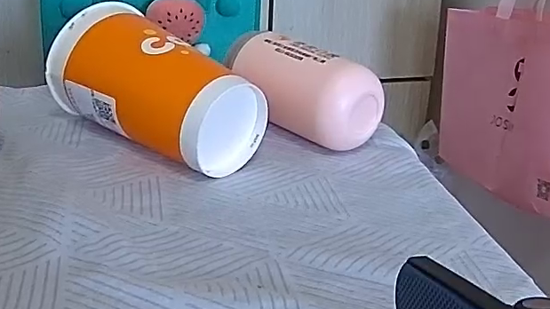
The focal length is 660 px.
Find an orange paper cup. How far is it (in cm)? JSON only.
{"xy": [115, 67], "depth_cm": 40.9}
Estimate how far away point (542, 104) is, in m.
0.784
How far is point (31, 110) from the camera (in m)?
0.488
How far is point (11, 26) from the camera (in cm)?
104.1
